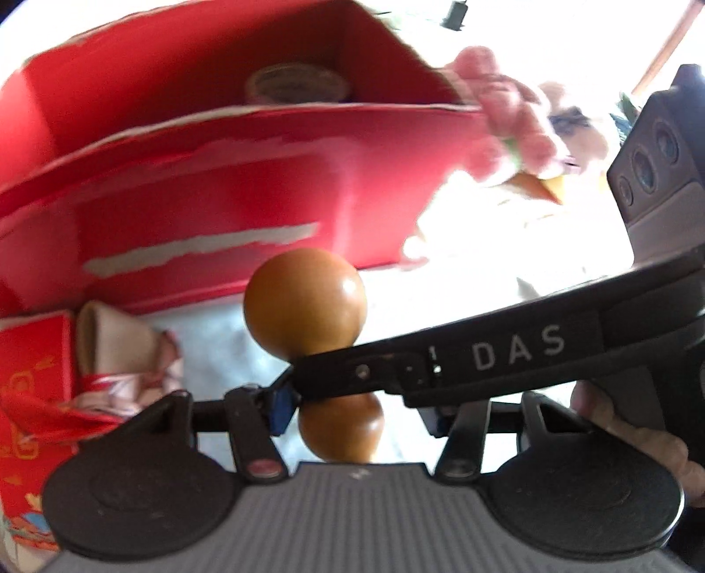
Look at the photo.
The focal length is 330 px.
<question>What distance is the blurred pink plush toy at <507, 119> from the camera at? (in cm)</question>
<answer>22.4 centimetres.</answer>
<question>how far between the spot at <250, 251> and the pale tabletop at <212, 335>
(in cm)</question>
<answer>6.0 centimetres.</answer>
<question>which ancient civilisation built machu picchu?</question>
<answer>machu picchu was built by the inca.</answer>
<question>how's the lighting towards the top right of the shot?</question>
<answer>very bright and washed out</answer>
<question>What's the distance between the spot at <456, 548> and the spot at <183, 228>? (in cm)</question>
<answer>13.3 centimetres.</answer>
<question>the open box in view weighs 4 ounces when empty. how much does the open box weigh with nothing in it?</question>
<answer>it weighs 4 ounces when empty.</answer>
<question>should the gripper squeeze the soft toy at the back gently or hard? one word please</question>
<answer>gently</answer>
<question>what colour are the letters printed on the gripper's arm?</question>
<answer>light grey</answer>
